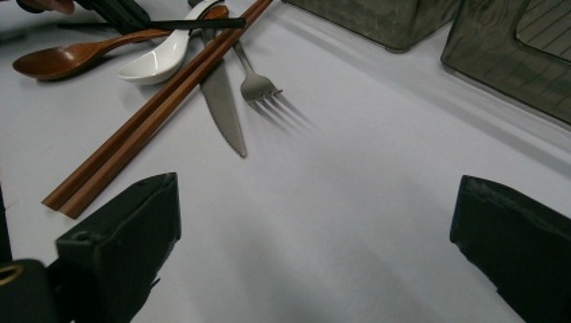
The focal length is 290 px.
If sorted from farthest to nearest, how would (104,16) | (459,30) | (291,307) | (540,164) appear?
(104,16)
(459,30)
(540,164)
(291,307)

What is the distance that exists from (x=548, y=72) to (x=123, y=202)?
0.649 feet

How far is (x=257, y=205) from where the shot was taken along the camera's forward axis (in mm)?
152

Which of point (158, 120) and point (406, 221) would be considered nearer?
point (406, 221)

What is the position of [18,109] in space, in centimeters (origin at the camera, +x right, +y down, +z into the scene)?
(-21.4, -4.2, 23.3)

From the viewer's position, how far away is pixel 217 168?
16.9cm

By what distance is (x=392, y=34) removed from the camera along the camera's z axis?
0.673 ft

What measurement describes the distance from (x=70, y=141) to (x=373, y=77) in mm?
214

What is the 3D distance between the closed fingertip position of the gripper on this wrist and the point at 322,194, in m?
0.041

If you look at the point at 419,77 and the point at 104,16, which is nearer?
the point at 419,77

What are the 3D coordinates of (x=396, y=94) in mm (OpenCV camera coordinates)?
(71, -43, 188)

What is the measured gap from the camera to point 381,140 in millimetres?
167

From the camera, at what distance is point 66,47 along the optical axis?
0.253m

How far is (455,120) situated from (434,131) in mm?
16

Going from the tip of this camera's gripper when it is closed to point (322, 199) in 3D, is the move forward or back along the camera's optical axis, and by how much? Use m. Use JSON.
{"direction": "forward", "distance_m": 0.036}

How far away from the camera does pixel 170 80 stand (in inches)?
8.32

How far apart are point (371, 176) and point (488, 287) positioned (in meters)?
0.067

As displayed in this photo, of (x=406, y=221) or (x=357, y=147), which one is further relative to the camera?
(x=357, y=147)

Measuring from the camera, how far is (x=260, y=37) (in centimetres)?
25.1

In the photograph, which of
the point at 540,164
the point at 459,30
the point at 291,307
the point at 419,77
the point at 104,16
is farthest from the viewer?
the point at 104,16

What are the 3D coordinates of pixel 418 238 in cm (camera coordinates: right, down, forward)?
(5.9, 3.5, 13.1)

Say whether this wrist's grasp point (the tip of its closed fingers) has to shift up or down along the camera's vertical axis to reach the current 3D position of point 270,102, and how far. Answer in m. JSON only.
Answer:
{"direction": "up", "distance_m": 0.046}

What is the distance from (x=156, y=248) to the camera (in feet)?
0.237

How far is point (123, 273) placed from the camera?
6.0 cm

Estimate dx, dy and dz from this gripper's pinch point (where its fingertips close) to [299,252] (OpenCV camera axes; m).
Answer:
(-0.002, 0.035, 0.022)

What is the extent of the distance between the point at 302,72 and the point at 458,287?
0.162 metres

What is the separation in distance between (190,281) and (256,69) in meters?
0.157
